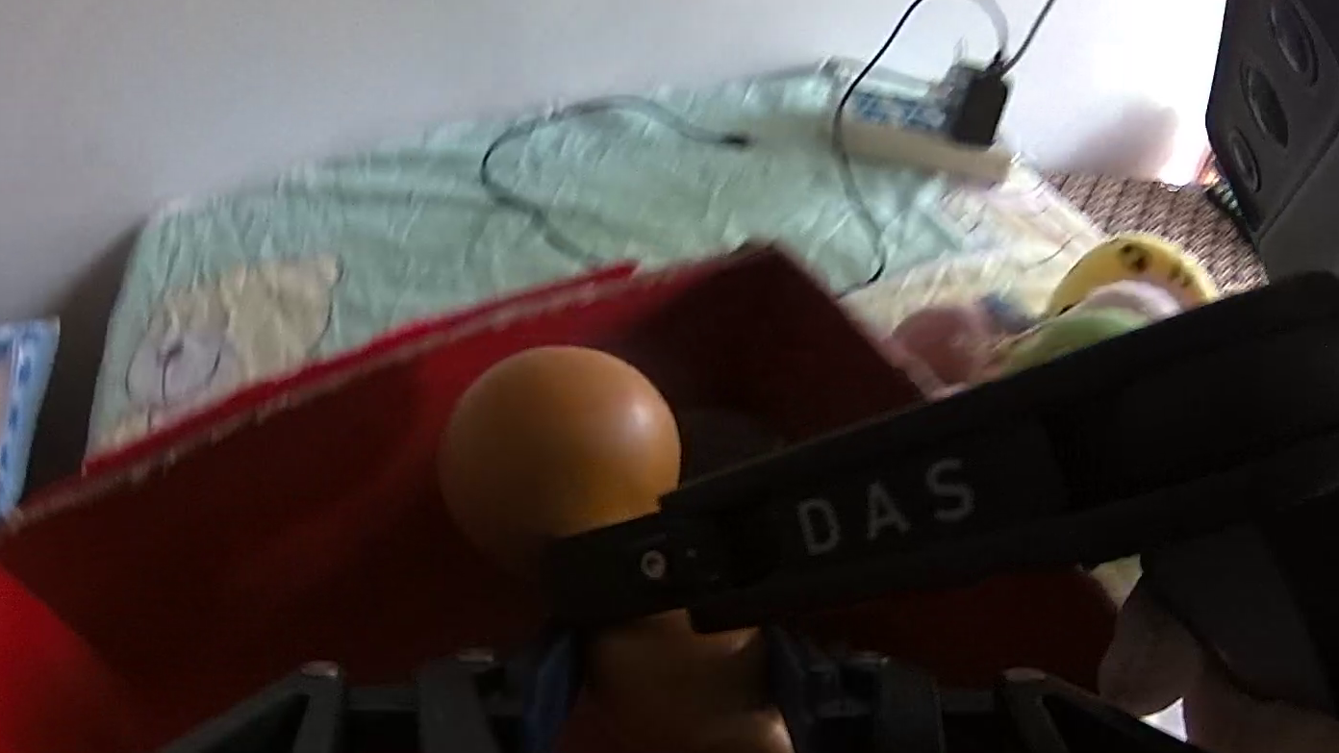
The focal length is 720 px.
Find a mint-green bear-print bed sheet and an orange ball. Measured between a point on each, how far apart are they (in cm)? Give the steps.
Mint-green bear-print bed sheet: pixel (256, 283), depth ≈ 39.7 cm
Orange ball: pixel (561, 443), depth ≈ 14.0 cm
Gap across the image ≈ 28.6 cm
Depth gap = 39.7 − 14.0 = 25.7 cm
Total distance = √(gap across the image² + depth gap²) = √(28.6² + 25.7²) = 38.5 cm
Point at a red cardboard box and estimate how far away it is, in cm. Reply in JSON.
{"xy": [267, 535], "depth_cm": 20.7}
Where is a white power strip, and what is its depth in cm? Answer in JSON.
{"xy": [887, 127], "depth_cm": 54.0}
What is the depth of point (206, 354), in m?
0.35
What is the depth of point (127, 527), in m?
0.17
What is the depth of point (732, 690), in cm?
12.9
